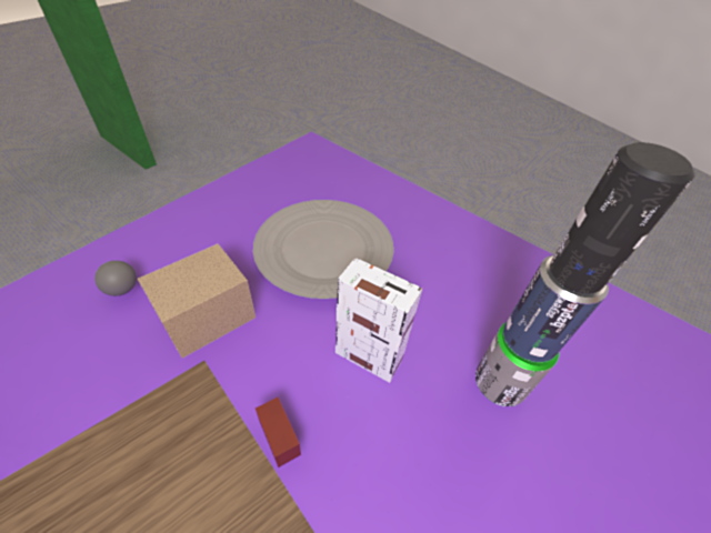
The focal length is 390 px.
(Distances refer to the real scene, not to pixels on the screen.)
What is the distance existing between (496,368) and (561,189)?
1954 mm

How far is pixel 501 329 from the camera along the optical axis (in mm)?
493

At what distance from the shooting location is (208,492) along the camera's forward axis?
17.70 inches

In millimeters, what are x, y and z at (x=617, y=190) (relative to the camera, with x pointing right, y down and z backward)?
(201, -58, -301)

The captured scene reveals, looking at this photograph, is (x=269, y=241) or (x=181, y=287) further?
(x=269, y=241)

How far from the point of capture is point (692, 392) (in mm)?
567

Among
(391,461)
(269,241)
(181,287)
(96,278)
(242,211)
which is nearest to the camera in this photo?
(391,461)

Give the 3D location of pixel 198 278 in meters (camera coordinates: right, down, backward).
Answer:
(-0.218, 0.016, -0.544)

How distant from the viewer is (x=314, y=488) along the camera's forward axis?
459mm

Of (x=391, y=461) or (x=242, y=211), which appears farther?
(x=242, y=211)

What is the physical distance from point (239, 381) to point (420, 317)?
0.954ft

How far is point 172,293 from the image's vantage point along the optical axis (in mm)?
524

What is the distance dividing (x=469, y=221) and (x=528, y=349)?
400mm

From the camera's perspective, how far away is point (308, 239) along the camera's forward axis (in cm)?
73.4

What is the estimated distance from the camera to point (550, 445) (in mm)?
506

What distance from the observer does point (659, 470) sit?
0.492 meters

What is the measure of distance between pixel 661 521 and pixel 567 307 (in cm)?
30.5

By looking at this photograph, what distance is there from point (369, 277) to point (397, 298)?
4.3 cm

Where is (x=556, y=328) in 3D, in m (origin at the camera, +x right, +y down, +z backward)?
(0.208, 0.064, -0.407)

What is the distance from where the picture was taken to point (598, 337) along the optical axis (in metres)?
0.624

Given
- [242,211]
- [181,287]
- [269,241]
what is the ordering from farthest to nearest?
[242,211] > [269,241] > [181,287]

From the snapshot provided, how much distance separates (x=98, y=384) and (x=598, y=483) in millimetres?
654
